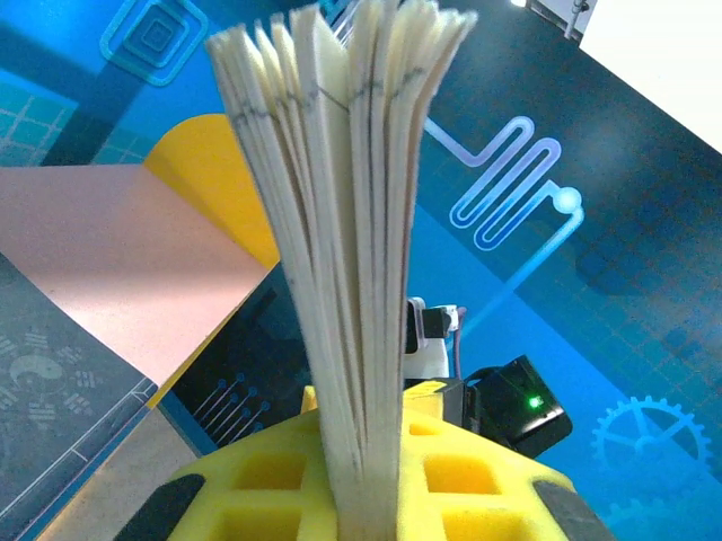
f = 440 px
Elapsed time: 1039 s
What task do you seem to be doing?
Gripping a bundle of thin, pale sheets or strips.
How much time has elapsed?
1039 seconds.
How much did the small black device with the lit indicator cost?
I can't tell its price from the photo.
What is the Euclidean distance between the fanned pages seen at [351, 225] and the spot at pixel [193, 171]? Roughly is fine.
~529mm
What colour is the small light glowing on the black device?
The small light is green.
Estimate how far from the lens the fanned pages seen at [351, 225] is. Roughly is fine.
~47mm
